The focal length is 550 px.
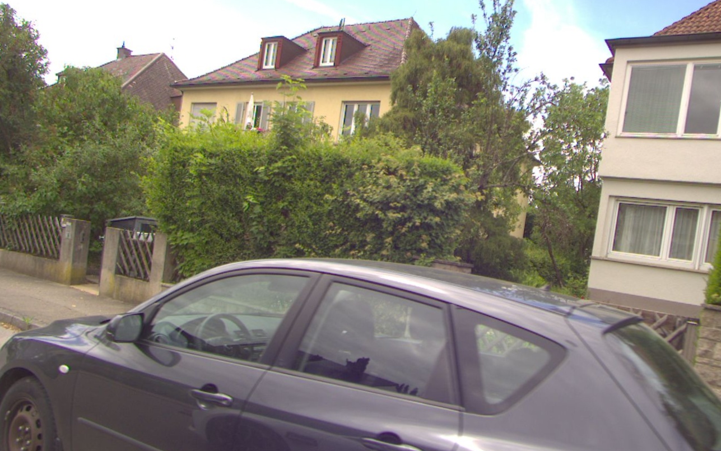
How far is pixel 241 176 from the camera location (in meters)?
7.97

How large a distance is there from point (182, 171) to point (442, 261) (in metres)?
4.66

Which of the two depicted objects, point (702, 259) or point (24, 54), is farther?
point (24, 54)

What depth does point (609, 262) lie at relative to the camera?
12419 millimetres

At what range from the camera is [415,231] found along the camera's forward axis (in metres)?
6.35

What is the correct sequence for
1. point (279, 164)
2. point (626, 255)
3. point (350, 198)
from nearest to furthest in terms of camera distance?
point (350, 198) → point (279, 164) → point (626, 255)

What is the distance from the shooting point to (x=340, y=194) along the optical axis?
6875 millimetres

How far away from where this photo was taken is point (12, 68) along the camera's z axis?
14.0 metres

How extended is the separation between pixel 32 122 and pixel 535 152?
1165 centimetres

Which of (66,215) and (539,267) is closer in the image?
(66,215)

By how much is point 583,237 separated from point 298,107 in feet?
73.8

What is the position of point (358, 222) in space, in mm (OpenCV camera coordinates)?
(-12, -25, 6774)

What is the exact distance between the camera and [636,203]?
483 inches

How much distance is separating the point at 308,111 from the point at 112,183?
258 inches

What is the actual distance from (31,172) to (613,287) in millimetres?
13254

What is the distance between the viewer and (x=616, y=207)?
12.5 metres

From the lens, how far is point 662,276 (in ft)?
38.3

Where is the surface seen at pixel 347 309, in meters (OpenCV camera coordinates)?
(-0.06, 0.36, 2.46)

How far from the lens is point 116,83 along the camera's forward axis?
1397 cm

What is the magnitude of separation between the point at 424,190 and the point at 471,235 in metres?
3.99

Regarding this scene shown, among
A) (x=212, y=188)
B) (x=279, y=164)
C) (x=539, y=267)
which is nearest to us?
(x=279, y=164)

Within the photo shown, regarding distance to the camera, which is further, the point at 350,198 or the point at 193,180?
the point at 193,180

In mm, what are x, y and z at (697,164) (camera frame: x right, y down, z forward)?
(7320, -1298, 11406)
